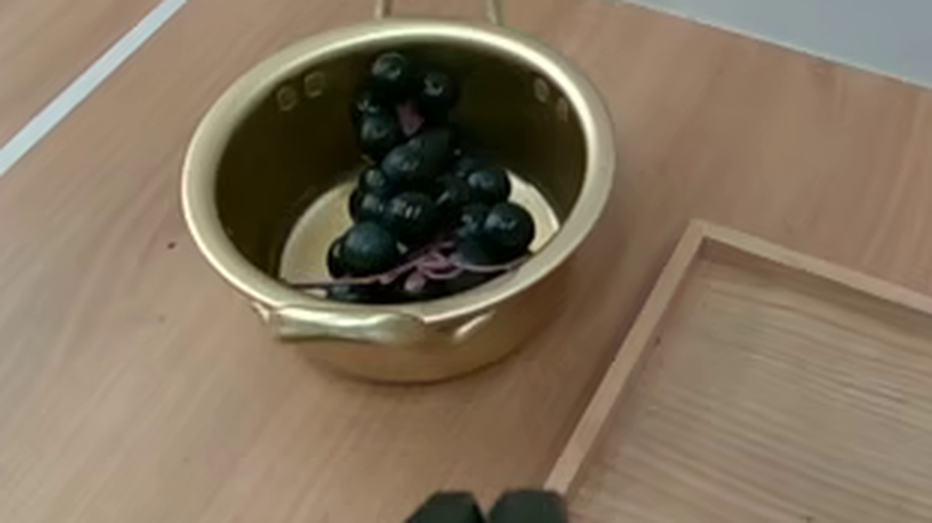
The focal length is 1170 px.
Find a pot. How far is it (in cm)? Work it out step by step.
Location: (273, 159)
Edge pixels: (292, 48), (537, 331)
Span in pixels = sqrt((537 - 292)**2 + (331 - 48)**2) = 374 px
True span ~ 16.0 cm
Depth = focal length * true span / span in pixels = 1170 * 16.0 / 374 = 50.1 cm
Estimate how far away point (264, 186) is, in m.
0.491
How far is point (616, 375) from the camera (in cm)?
44.4
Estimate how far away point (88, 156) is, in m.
0.551
